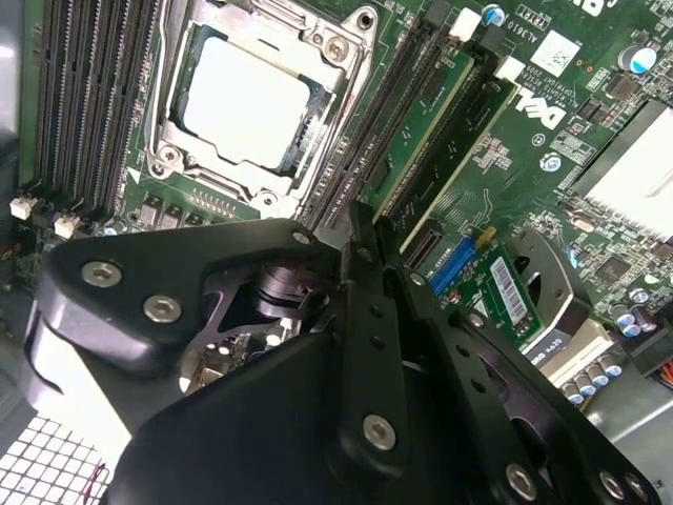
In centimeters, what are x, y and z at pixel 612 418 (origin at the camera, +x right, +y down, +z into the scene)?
(15.2, 9.2, 22.5)

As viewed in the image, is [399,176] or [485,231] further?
[485,231]

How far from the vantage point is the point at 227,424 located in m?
0.063

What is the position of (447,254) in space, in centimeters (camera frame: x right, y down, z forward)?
(5.4, 0.2, 20.0)

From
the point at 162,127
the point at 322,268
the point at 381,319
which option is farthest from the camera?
the point at 162,127

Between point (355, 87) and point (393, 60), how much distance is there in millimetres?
17

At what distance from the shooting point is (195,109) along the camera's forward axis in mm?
166

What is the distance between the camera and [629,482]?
8.2 cm

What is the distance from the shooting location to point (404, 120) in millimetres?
167

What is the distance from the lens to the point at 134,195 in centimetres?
19.8

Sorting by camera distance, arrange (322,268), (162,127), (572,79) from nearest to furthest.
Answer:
1. (322,268)
2. (572,79)
3. (162,127)

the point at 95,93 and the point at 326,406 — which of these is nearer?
the point at 326,406

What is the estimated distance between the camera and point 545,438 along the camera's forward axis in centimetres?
9.4

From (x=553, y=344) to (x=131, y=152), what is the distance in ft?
0.610

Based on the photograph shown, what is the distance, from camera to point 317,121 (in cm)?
16.7

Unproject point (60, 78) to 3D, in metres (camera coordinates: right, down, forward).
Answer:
(-0.114, -0.071, 0.171)

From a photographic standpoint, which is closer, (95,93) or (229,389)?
(229,389)

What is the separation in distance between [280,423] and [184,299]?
2.8 centimetres

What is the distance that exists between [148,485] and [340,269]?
7.9 cm

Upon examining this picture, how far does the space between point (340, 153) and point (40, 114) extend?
0.429ft

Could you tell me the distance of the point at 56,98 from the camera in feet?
0.570

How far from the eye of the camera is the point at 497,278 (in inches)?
6.36
